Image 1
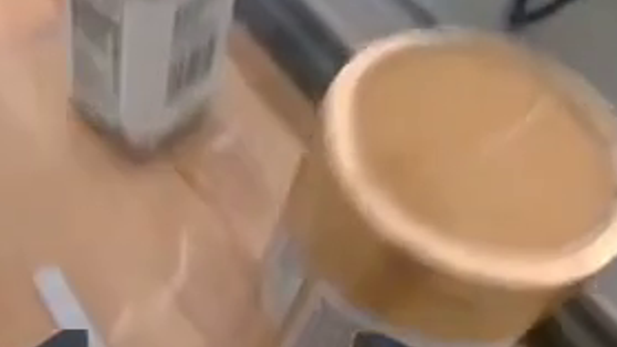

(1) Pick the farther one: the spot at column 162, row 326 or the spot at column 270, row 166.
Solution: The spot at column 270, row 166.
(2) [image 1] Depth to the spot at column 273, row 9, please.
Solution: 30.9 cm.
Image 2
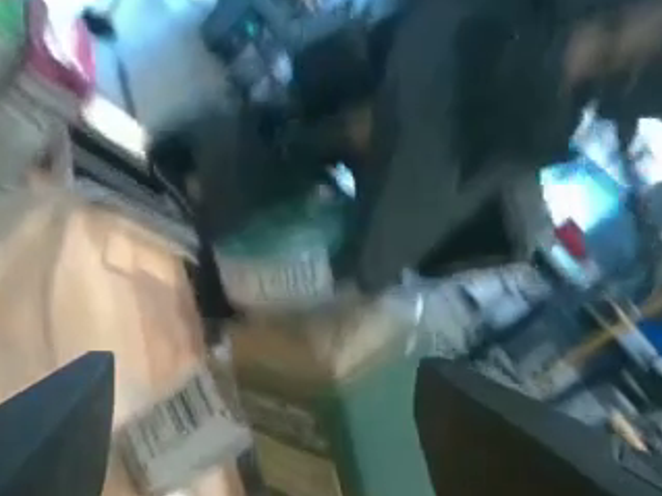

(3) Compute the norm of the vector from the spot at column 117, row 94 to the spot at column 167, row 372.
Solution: 285.7 cm.
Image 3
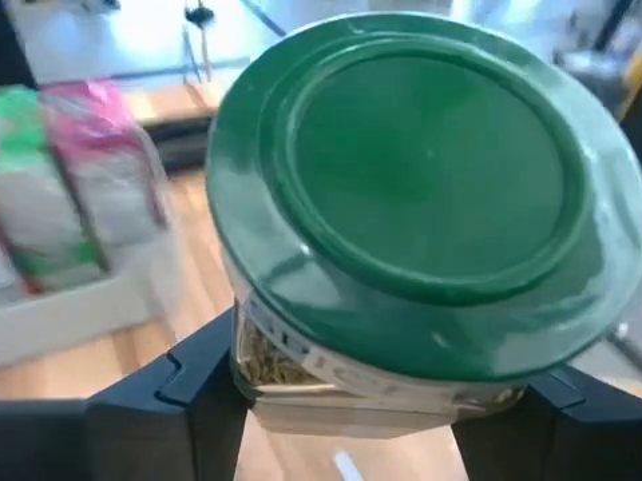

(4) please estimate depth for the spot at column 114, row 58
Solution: 237.5 cm.
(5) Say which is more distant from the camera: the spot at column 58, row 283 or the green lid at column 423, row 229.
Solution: The spot at column 58, row 283.
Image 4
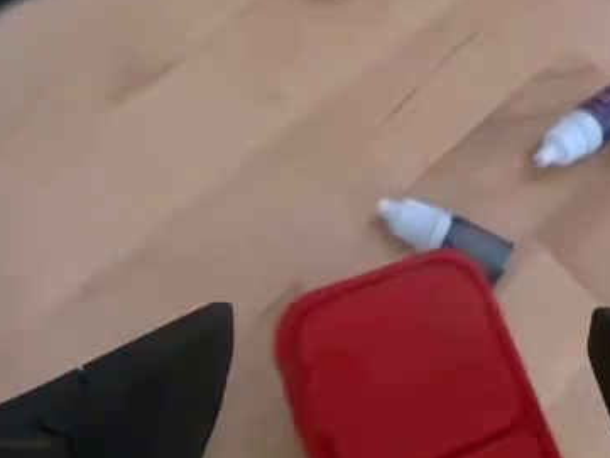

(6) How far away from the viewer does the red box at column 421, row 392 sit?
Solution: 10.5 cm.
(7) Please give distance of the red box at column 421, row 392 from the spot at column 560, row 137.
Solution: 13.3 cm.
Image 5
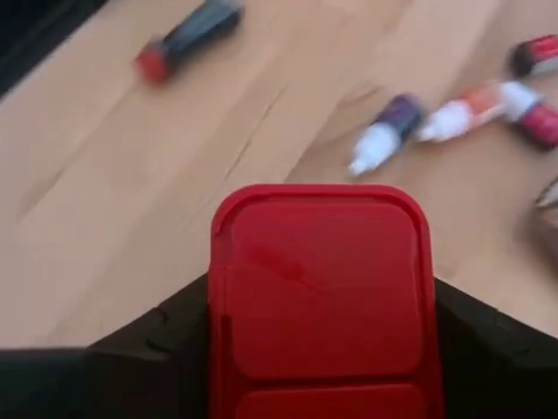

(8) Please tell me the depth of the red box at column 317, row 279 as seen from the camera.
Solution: 7.3 cm.
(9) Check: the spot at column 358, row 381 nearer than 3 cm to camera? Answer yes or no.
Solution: No.
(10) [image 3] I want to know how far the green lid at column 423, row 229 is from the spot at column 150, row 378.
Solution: 4.6 cm.
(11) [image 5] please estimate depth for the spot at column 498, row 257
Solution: 17.8 cm.
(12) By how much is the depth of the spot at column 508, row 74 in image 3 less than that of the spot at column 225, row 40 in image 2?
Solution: 455.5 cm.
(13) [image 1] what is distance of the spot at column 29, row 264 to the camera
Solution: 22.5 cm.
